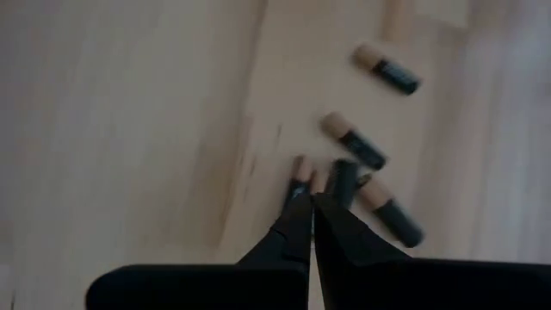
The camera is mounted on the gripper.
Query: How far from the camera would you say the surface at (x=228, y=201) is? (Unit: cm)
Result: Approximately 14.9cm.
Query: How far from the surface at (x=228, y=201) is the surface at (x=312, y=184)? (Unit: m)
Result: Approximately 0.047m.
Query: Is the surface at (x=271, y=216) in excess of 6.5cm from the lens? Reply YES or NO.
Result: YES.
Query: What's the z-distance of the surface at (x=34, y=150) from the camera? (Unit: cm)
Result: Approximately 13.1cm.
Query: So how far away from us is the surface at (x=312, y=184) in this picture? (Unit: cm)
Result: Approximately 15.8cm.
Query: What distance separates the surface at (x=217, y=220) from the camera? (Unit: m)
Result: Approximately 0.147m.
